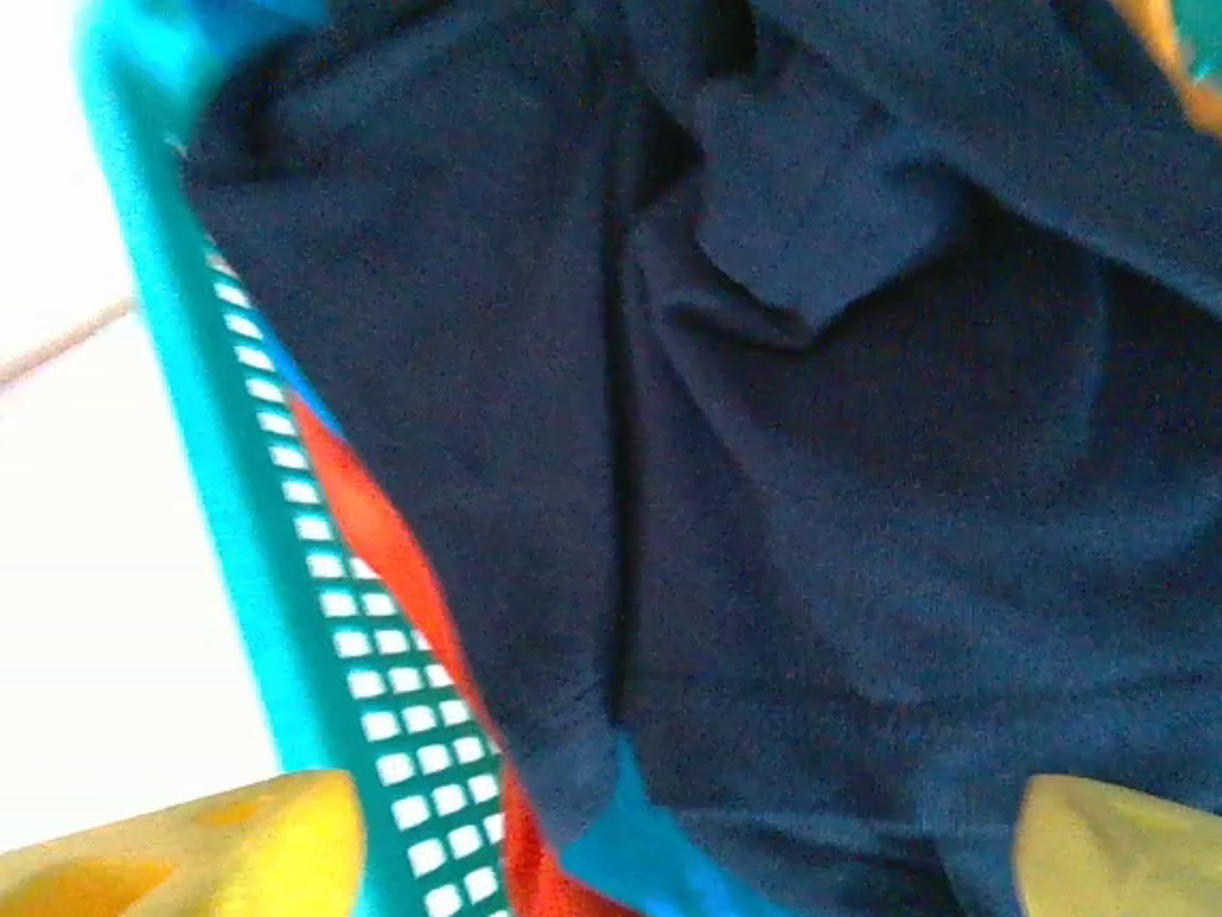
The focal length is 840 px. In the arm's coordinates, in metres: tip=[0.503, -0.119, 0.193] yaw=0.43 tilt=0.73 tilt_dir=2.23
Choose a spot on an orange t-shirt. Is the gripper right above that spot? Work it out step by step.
Orange t-shirt: at (1214, 107)
Spot straight below the gripper: (750, 779)
Error right in the picture ≈ 0.102 m
Error up in the picture ≈ 0.143 m
Picture right, in the arm's axes = (cos(yaw), sin(yaw)) = (cos(0.43), sin(0.43)) = (0.909, 0.417)
Picture up, in the arm's axes = (-sin(yaw), cos(yaw)) = (-0.417, 0.909)
Move = error right × picture right + error up × picture up = 0.102 × (0.909, 0.417) + 0.143 × (-0.417, 0.909) = (0.033, 0.173) m
New position = tip + move = (0.503, -0.119) + (0.033, 0.173) = (0.536, 0.054) m
Length of the move = √(0.033² + 0.173²) = 0.176 m
Lined up (within 0.02 m)? 0.176 ≥ 0.02, so no
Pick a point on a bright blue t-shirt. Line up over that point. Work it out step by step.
Bright blue t-shirt: at (663, 866)
Spot straight below the gripper: (750, 779)
Error right in the picture ≈ -0.025 m
Error up in the picture ≈ -0.021 m
Picture right, in the arm's axes = (cos(yaw), sin(yaw)) = (cos(0.43), sin(0.43)) = (0.909, 0.417)
Picture up, in the arm's axes = (-sin(yaw), cos(yaw)) = (-0.417, 0.909)
Move = error right × picture right + error up × picture up = -0.025 × (0.909, 0.417) + (-0.021) × (-0.417, 0.909) = (-0.014, -0.030) m
New position = tip + move = (0.503, -0.119) + (-0.014, -0.030) = (0.489, -0.149) m
Length of the move = √((-0.014)² + (-0.030)²) = 0.033 m
Lined up already (within 0.02 m)? 0.033 ≥ 0.02, so no
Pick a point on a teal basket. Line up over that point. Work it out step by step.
Teal basket: at (321, 642)
Spot straight below the gripper: (750, 779)
Error right in the picture ≈ -0.101 m
Error up in the picture ≈ 0.027 m
Picture right, in the arm's axes = (cos(yaw), sin(yaw)) = (cos(0.43), sin(0.43)) = (0.909, 0.417)
Picture up, in the arm's axes = (-sin(yaw), cos(yaw)) = (-0.417, 0.909)
Move = error right × picture right + error up × picture up = -0.101 × (0.909, 0.417) + 0.027 × (-0.417, 0.909) = (-0.103, -0.018) m
New position = tip + move = (0.503, -0.119) + (-0.103, -0.018) = (0.400, -0.137) m
Length of the move = √((-0.103)² + (-0.018)²) = 0.105 m
Lined up already (within 0.02 m)? 0.105 ≥ 0.02, so no
